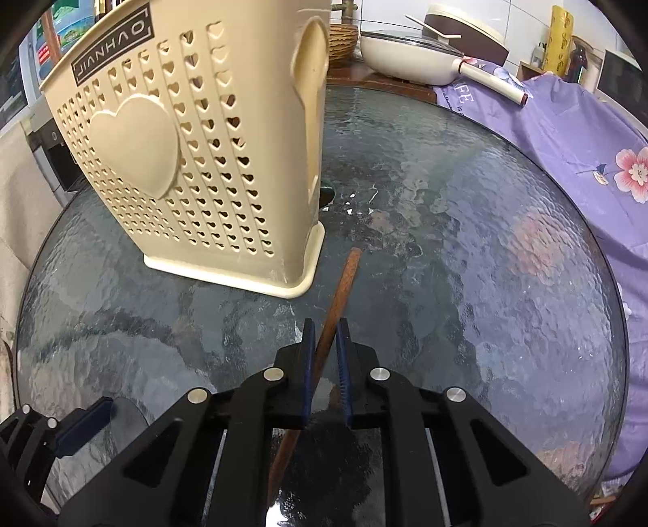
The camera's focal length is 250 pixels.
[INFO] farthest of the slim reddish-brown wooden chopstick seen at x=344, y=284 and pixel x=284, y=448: The slim reddish-brown wooden chopstick seen at x=344, y=284
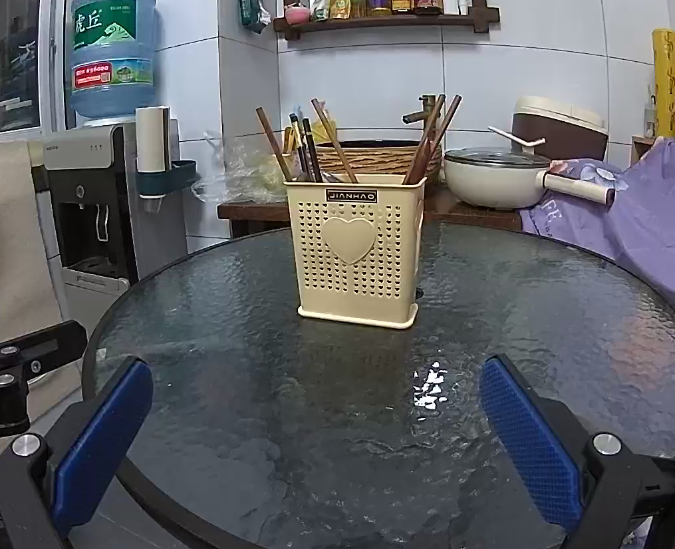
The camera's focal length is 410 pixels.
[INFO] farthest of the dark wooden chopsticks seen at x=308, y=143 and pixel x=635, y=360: The dark wooden chopsticks seen at x=308, y=143
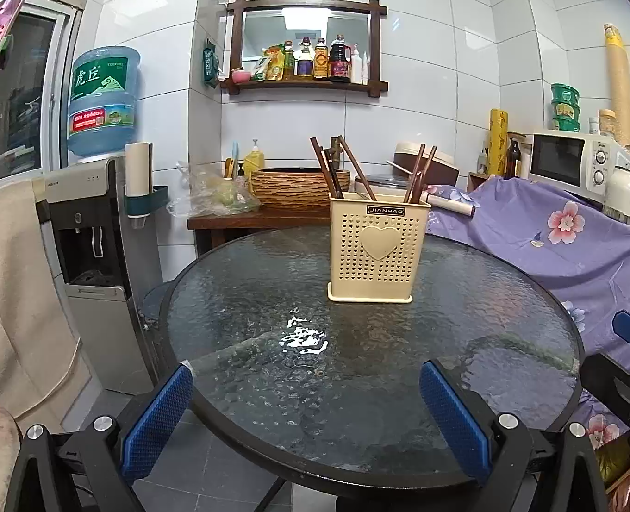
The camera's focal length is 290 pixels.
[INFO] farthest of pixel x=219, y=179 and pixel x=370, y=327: Pixel x=219, y=179
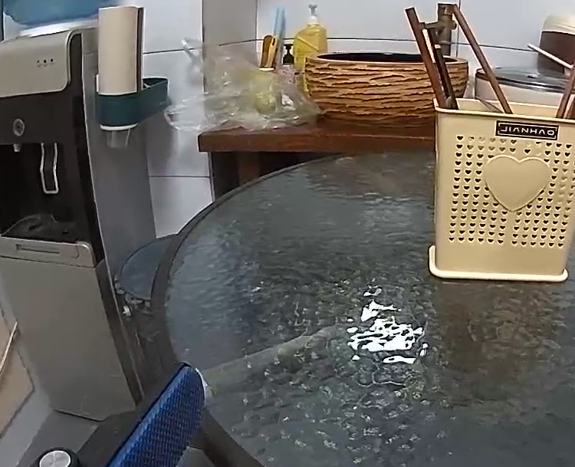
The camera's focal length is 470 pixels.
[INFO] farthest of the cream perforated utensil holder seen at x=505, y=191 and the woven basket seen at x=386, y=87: The woven basket
